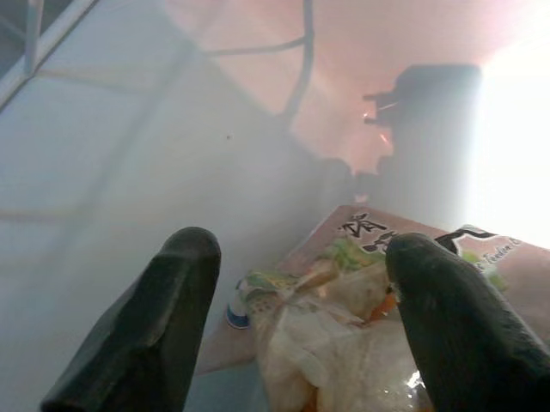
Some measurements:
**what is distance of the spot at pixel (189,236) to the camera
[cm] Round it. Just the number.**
9

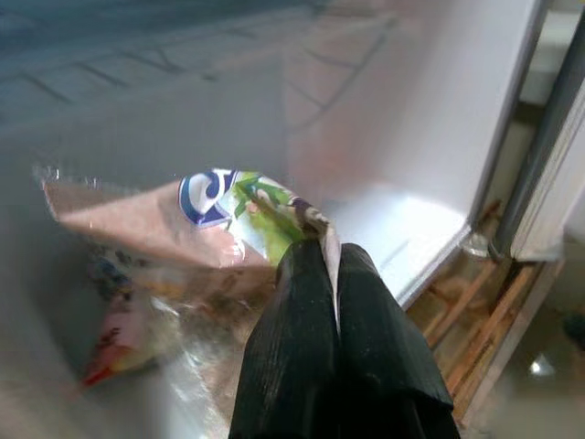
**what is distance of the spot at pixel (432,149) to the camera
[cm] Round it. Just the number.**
35

